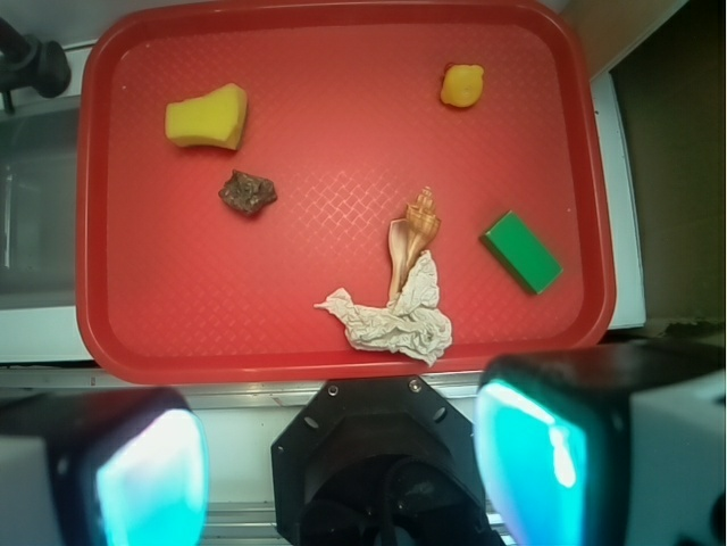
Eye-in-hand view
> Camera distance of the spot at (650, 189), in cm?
28.5 centimetres
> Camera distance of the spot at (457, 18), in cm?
29.5 centimetres
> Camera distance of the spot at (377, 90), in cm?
29.6 centimetres
